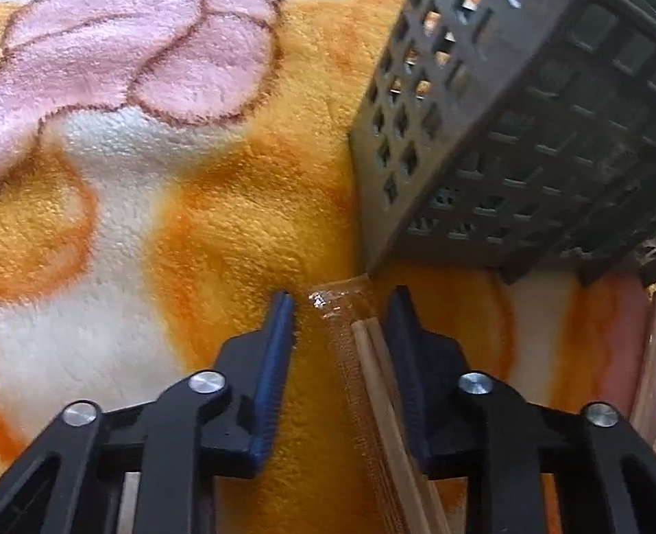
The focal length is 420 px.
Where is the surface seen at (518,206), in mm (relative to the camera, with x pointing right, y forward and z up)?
(55, 112, 16)

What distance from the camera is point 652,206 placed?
119 millimetres

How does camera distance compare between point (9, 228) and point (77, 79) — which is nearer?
point (9, 228)

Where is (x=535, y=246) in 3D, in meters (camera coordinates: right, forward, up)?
(0.072, 0.136, 0.005)

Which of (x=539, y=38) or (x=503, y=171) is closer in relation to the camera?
(x=539, y=38)

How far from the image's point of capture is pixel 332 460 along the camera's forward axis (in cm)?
10.7

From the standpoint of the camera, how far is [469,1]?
0.282ft

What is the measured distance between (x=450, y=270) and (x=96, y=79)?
15.2cm

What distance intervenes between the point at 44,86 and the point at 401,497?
18.7cm

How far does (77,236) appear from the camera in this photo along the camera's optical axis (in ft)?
0.364

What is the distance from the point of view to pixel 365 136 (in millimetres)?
145

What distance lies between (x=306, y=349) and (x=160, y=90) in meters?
0.109

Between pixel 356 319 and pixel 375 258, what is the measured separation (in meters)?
0.019

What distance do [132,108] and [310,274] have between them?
0.089 meters

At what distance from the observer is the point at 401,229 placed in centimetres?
11.5

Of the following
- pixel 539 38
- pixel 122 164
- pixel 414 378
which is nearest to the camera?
pixel 539 38

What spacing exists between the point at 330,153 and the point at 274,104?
0.030m

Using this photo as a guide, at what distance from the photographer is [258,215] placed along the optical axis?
133 mm

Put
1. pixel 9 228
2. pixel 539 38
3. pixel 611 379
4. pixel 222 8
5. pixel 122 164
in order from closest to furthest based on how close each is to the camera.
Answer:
pixel 539 38, pixel 9 228, pixel 122 164, pixel 611 379, pixel 222 8

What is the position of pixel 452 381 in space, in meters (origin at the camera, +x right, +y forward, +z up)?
(0.025, 0.084, -0.024)

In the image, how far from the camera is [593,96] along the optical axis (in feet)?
0.234

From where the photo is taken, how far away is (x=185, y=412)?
74mm
